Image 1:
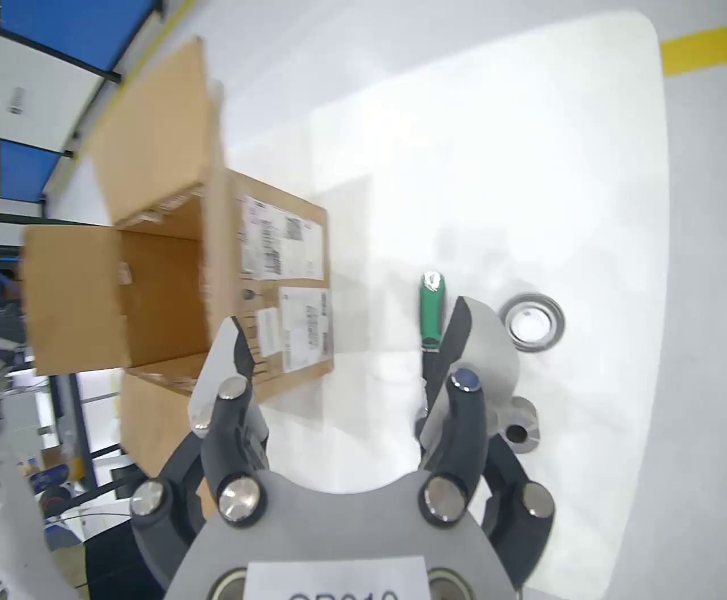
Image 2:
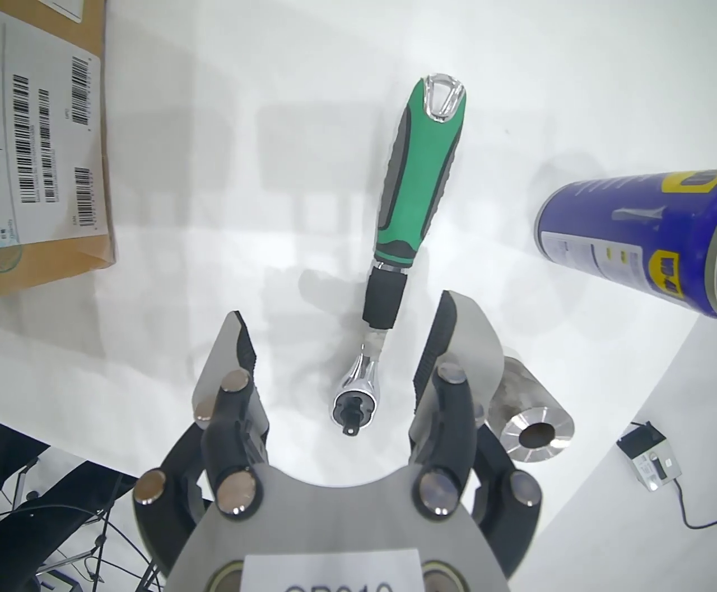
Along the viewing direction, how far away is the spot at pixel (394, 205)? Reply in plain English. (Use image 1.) The distance between the lens and the spot at pixel (394, 205) is 33.8 cm.
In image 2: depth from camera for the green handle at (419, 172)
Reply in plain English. In camera coordinates, the green handle at (419, 172) has a depth of 12.1 cm.
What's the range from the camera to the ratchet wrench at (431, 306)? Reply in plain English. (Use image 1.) Looking through the camera, the ratchet wrench at (431, 306) is about 29.8 cm away.
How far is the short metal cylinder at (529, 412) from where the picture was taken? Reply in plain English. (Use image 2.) The short metal cylinder at (529, 412) has a depth from the camera of 13.0 cm.
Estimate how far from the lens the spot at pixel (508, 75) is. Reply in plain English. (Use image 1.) The range from the camera to the spot at pixel (508, 75) is 26.4 cm.
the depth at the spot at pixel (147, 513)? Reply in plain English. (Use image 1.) The depth of the spot at pixel (147, 513) is 6.8 cm.
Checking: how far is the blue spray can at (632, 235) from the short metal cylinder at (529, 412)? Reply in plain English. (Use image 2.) Going straight from the blue spray can at (632, 235) to the short metal cylinder at (529, 412) covers 9.1 cm.
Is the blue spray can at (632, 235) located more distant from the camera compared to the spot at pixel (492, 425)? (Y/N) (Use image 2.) N
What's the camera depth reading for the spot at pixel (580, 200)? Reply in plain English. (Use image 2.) The camera's distance to the spot at pixel (580, 200) comes out to 11.5 cm.
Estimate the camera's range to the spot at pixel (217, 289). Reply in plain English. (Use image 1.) The z-distance from the camera to the spot at pixel (217, 289) is 25.2 cm.
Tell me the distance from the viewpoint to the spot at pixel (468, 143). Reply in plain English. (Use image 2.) The camera's distance to the spot at pixel (468, 143) comes out to 13.7 cm.
